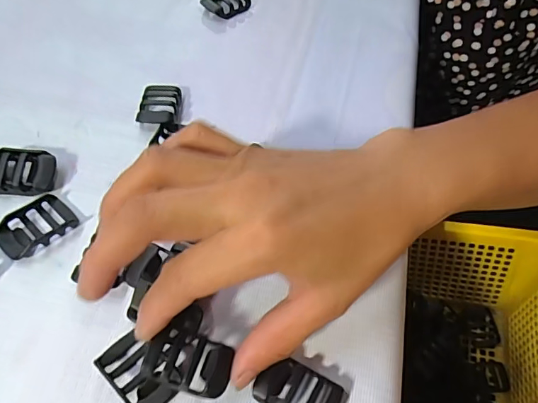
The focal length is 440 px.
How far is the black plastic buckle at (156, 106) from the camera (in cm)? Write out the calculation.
Edge pixels: (139, 104), (182, 104)
Physical size ≈ 2.9 cm
Size in the image = 182 - 139 = 43 px
Depth = focal length × physical size / size in the image = 440 × 2.9 / 43 = 29.7 cm
